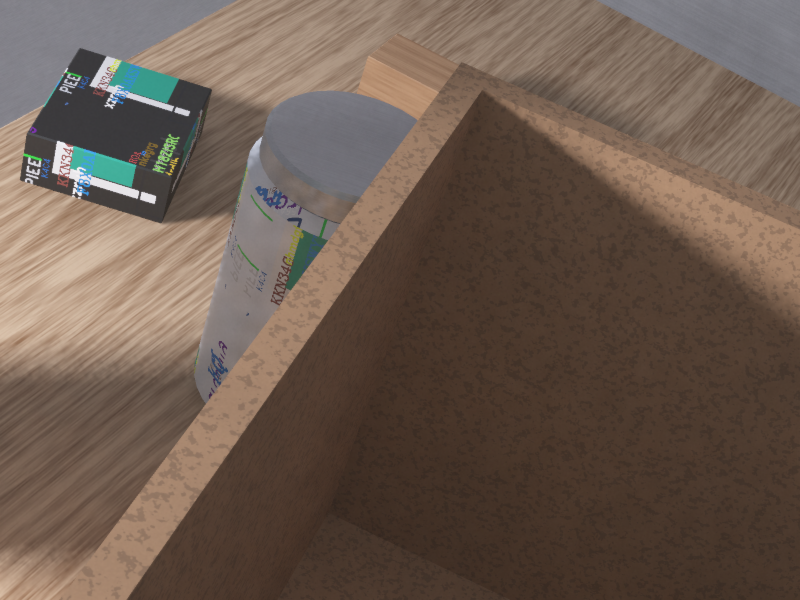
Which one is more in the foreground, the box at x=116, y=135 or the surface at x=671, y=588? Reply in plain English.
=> The surface at x=671, y=588 is closer.
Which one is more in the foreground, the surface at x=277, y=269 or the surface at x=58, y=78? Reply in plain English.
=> The surface at x=277, y=269 is closer.
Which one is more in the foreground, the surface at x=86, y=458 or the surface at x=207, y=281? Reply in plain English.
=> The surface at x=86, y=458 is closer.
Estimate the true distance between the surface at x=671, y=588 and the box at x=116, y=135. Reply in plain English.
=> Looks like 35.3cm.
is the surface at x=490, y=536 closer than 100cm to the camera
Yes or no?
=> yes
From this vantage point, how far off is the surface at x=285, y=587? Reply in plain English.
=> Somewhere near 62.4cm.
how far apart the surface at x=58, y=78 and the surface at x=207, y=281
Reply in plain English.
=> Roughly 163.9cm in a straight line.
